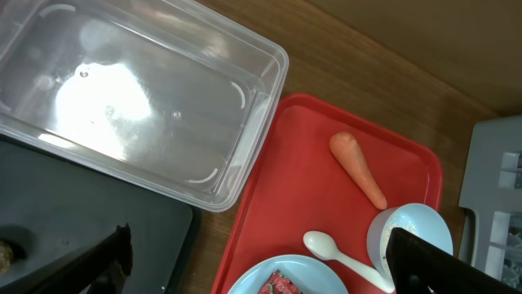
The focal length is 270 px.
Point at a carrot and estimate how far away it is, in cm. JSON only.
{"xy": [345, 147], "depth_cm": 36.3}
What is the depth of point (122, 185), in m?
0.318
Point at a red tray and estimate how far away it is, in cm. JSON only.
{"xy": [303, 197], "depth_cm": 37.2}
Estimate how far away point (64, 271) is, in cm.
6.4
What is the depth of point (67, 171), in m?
0.306
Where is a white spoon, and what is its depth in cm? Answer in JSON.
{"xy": [320, 243], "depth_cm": 35.6}
